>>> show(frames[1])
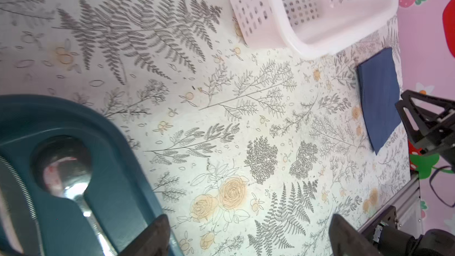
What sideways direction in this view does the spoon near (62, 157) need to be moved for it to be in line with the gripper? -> Right.
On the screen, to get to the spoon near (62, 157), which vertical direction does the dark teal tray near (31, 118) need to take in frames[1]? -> Down.
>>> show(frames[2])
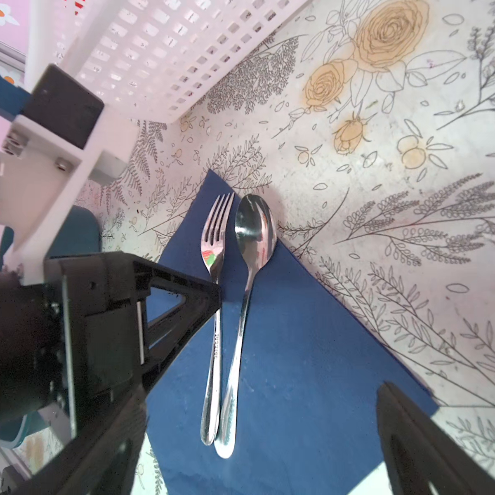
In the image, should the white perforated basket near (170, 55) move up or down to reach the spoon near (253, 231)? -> Down.
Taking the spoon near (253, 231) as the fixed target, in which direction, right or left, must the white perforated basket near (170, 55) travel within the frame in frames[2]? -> Right.
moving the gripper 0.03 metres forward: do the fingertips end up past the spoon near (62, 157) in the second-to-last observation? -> No.
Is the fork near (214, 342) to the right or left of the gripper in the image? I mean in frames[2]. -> Left.
